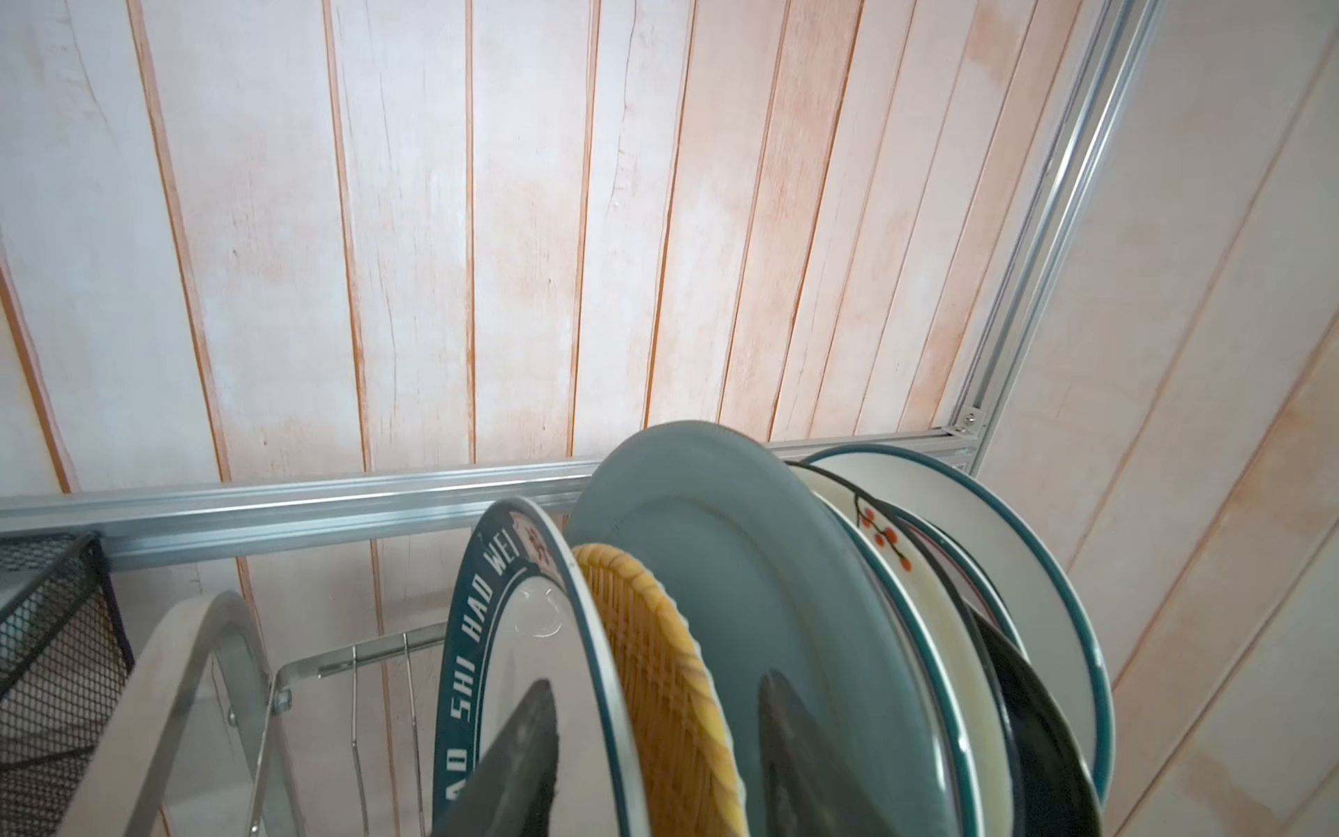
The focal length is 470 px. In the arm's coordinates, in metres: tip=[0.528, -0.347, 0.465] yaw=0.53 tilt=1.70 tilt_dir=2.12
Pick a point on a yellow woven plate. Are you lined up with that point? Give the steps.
Yellow woven plate: at (685, 748)
Spot straight below the gripper: (651, 740)
Offset right in the picture: about 0.013 m
Offset up in the picture: about 0.026 m
Picture right, in the arm's axes = (cos(yaw), sin(yaw)) = (cos(0.53), sin(0.53)) = (0.863, 0.506)
Picture up, in the arm's axes = (-sin(yaw), cos(yaw)) = (-0.506, 0.863)
Move = offset right * picture right + offset up * picture up = 0.013 * (0.863, 0.506) + 0.026 * (-0.506, 0.863) = (-0.002, 0.029) m
Goal = tip + move = (0.528, -0.347) + (-0.002, 0.029) = (0.526, -0.318) m
Length of the move = sqrt((-0.002)^2 + 0.029^2) = 0.029 m
Lined up (within 0.02 m)? 0.029 >= 0.02, so no
